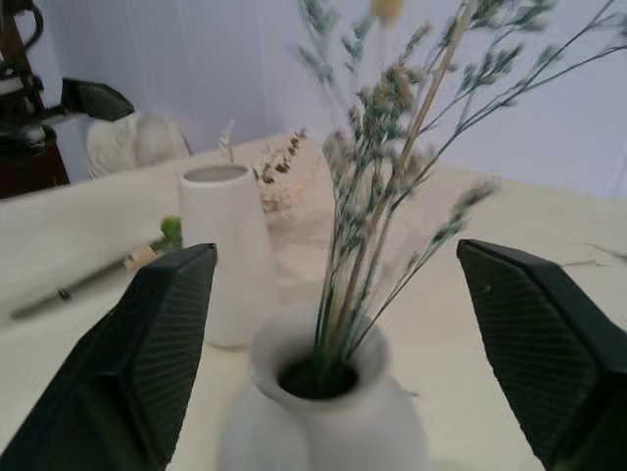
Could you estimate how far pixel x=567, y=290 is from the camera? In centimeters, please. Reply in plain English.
Along the camera's viewing axis, pixel x=567, y=290 is 6.8 centimetres out.
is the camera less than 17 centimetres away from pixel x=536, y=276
yes
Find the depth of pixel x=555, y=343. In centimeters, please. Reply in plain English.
The distance from the camera to pixel x=555, y=343 comes out to 6.6 centimetres.
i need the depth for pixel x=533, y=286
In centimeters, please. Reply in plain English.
Pixel x=533, y=286 is at a depth of 7.1 centimetres.
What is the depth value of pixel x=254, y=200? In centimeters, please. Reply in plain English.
Along the camera's viewing axis, pixel x=254, y=200 is 27.9 centimetres out.
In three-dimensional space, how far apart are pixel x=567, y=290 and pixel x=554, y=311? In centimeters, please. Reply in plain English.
Pixel x=567, y=290 and pixel x=554, y=311 sit about 0.5 centimetres from each other.
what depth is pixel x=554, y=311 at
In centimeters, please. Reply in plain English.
Pixel x=554, y=311 lies at roughly 6.6 centimetres from the camera.
